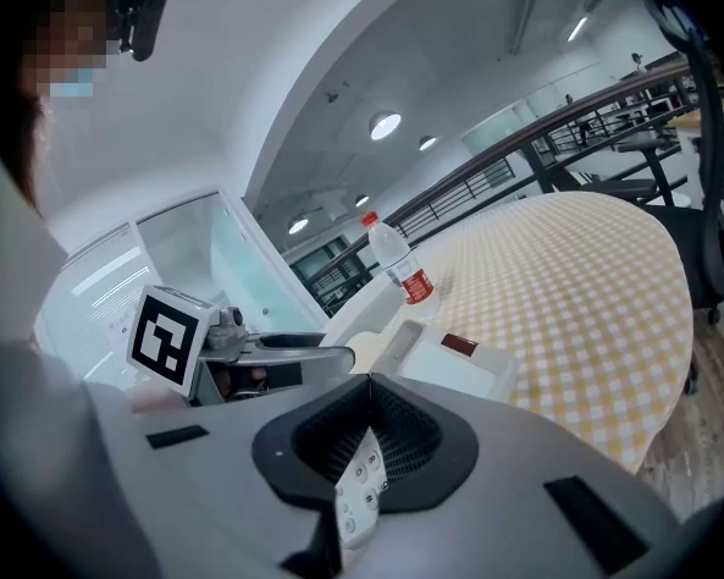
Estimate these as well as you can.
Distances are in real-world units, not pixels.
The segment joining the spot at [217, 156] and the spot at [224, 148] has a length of 0.12m.
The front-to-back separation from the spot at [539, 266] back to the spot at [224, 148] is 1.26m.
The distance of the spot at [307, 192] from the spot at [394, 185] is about 3.02m.
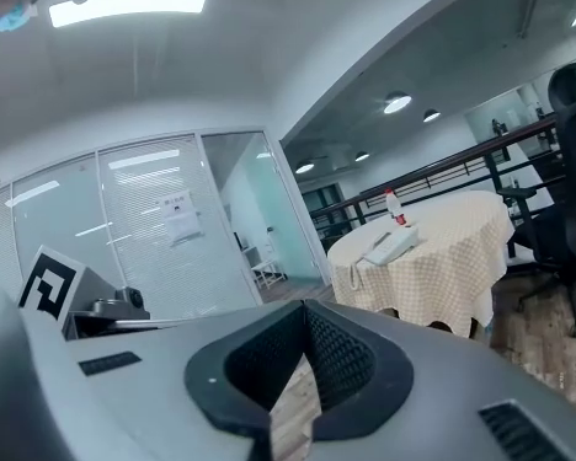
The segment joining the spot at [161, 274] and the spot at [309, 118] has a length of 2.42m.
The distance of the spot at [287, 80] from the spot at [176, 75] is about 1.50m.
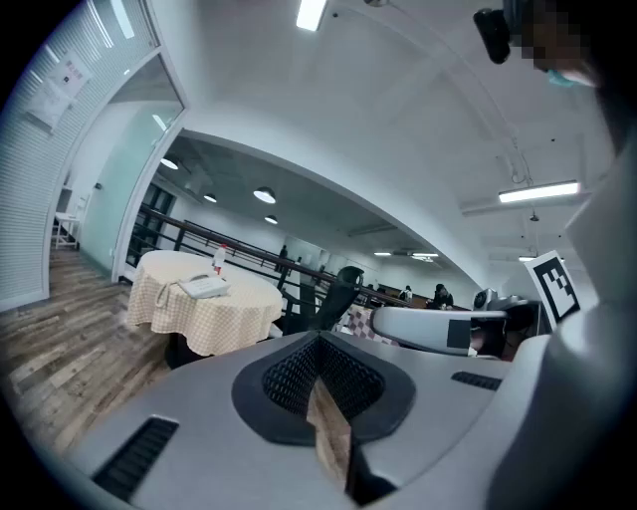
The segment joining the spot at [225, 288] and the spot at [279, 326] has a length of 0.81m.
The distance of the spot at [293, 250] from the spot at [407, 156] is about 5.92m.
